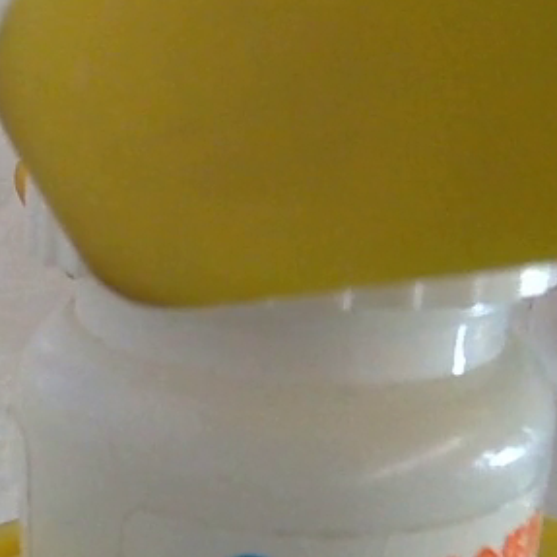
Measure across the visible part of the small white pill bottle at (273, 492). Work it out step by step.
Actual size ≈ 4.1 cm
Edges: (24, 492), (544, 492)
Size in the image = 544 - 24 = 520 px
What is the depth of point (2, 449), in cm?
32.6
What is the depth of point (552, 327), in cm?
45.8
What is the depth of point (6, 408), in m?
0.34
